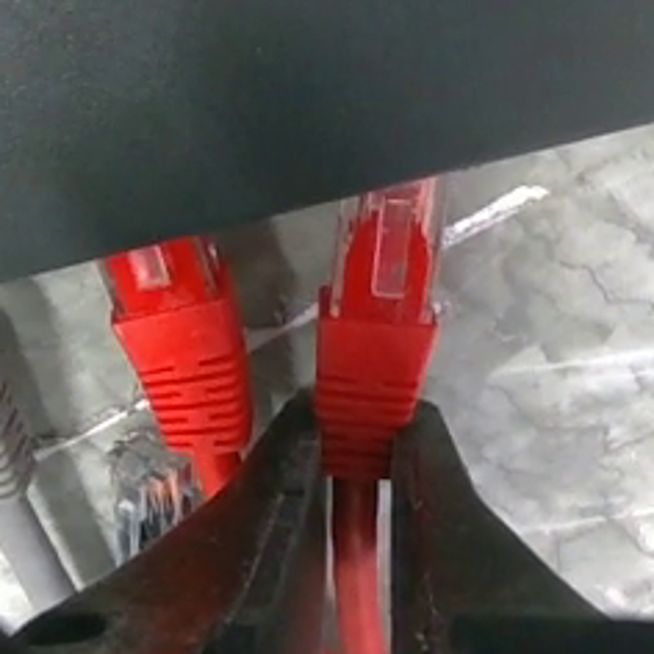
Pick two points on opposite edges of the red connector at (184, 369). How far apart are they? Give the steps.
Actual size: about 1.3 cm
Opposite edges: (139, 381), (246, 353)
Apparent size = sqrt((246 - 139)^2 + (381 - 353)^2) = 111 px
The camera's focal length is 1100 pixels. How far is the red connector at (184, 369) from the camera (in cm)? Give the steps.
Depth = focal length * actual size / apparent size = 1100 * 1.3 / 111 = 12.9 cm
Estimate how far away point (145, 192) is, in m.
0.103
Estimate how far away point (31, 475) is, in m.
0.137
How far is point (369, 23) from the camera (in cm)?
9.7
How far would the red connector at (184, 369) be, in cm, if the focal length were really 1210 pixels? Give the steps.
Depth = focal length * actual size / apparent size = 1210 * 1.3 / 111 = 14.2 cm
